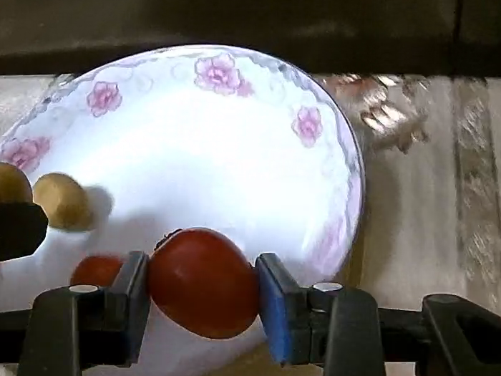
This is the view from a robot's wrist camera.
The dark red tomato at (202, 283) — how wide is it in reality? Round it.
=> 3 cm
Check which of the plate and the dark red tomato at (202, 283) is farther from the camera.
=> the plate
